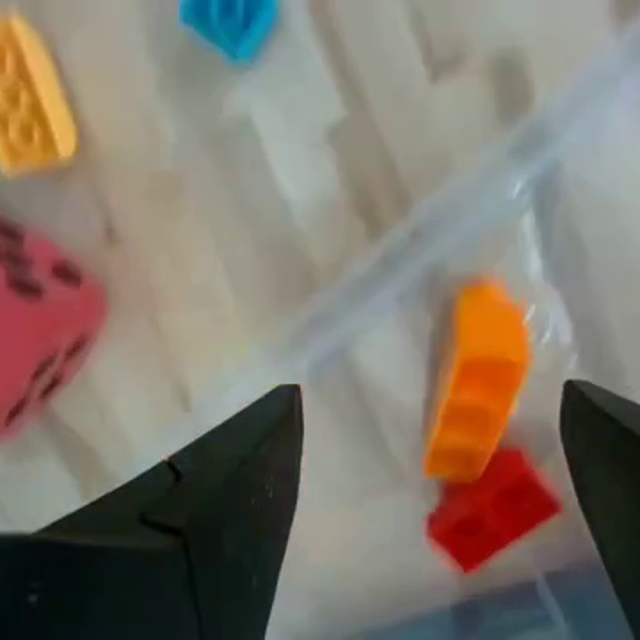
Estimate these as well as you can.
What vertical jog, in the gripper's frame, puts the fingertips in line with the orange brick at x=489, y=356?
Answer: down by 4.5 centimetres
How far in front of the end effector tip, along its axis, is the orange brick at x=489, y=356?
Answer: around 12.5 centimetres
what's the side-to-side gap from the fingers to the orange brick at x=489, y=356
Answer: right by 3.0 centimetres
